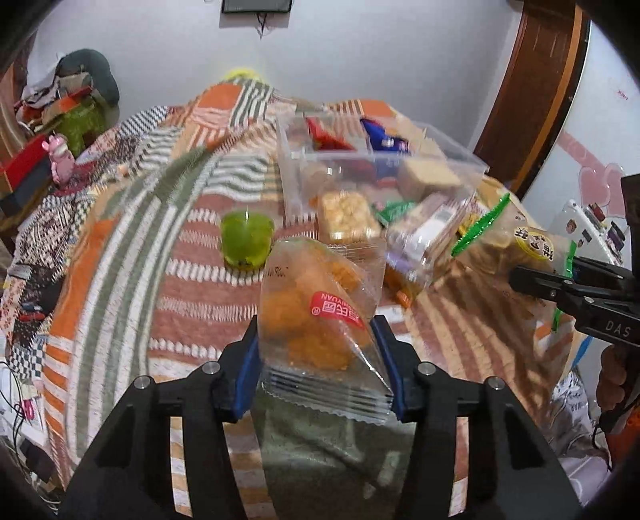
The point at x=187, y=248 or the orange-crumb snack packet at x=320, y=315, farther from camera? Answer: The point at x=187, y=248.
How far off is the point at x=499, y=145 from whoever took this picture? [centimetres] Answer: 160.0cm.
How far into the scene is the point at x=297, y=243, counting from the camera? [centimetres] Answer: 10.6cm.
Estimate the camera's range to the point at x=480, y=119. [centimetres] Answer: 173.5cm.
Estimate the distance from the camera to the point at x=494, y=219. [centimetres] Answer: 15.7cm.
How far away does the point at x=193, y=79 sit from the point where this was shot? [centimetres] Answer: 107.9cm.
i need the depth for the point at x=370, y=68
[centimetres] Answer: 130.9cm.
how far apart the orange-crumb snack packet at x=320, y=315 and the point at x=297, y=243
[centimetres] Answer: 3.6cm.
